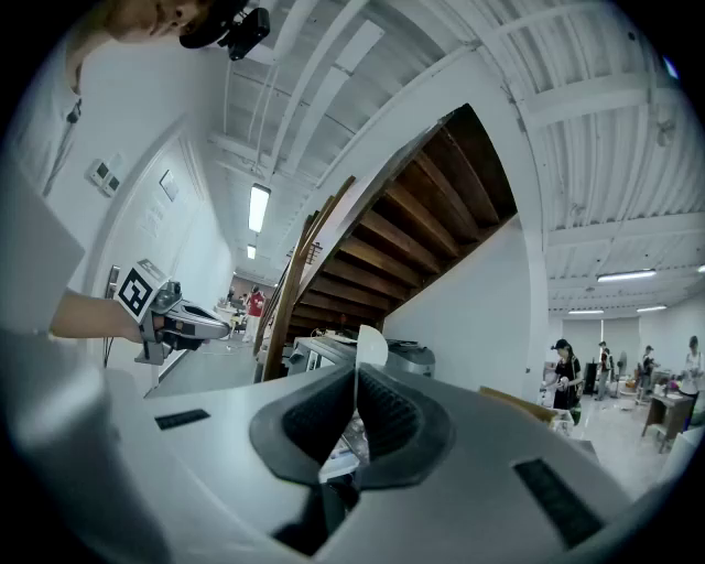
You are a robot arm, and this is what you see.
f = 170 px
(1) From where this photo was taken, how far away is point <502, 318>?
(1) 1.19 metres (2) 0.74 metres
Solution: 1
(2) If you stretched a string from point <502, 318> straight to point <331, 321>, how long would it be?
(1) 1.94 metres (2) 1.10 metres (3) 3.41 metres
Solution: 1
(3) Tell me the distance from the viewpoint to point <481, 290>.
(1) 0.43 metres (2) 2.55 metres (3) 1.41 metres (4) 0.77 metres
Solution: 3
(4) Camera-wise, point <408, 258> or point <344, 376>, which is closer?
(1) point <408, 258> (2) point <344, 376>
Solution: 2
(5) Find the depth of point <331, 321>.
(1) 1.00 metres (2) 2.18 metres
Solution: 2
(6) How much distance separates the camera from point <315, 297>?
(1) 1.23 metres (2) 1.86 metres
Solution: 2
(7) Report the point-to-point distance between point <262, 198> and point <408, 258>.
(1) 0.41 metres (2) 0.21 metres (3) 0.83 metres (4) 1.68 metres
Solution: 4
(8) what is distance of point <262, 198> to the camera
(1) 1.56 metres (2) 3.00 metres
Solution: 1
